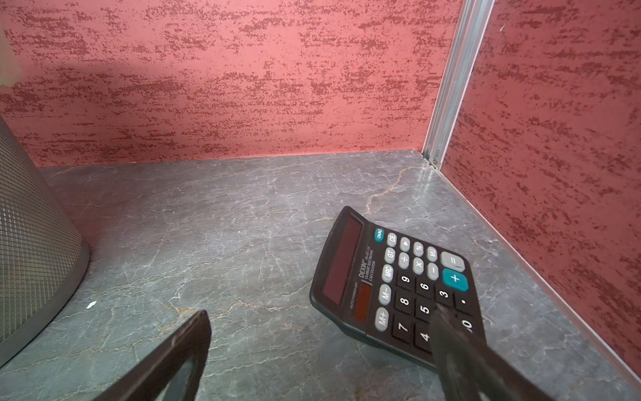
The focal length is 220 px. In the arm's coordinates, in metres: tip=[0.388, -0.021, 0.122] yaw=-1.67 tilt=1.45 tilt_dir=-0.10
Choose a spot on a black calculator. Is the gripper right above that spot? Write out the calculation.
Black calculator: at (399, 277)
Spot straight below the gripper: below the picture
Offset right in the picture ~ 0.074 m
Offset up in the picture ~ 0.087 m
Picture right, in the arm's axes = (cos(yaw), sin(yaw)) = (cos(-1.67), sin(-1.67)) = (-0.099, -0.995)
Picture up, in the arm's axes = (-sin(yaw), cos(yaw)) = (0.995, -0.099)
Move = offset right * picture right + offset up * picture up = 0.074 * (-0.099, -0.995) + 0.087 * (0.995, -0.099) = (0.079, -0.082) m
Goal = tip + move = (0.388, -0.021) + (0.079, -0.082) = (0.467, -0.103) m
Length of the move = sqrt(0.079**2 + (-0.082)**2) = 0.114 m
Lined up (within 0.02 m)? 0.114 >= 0.02, so no
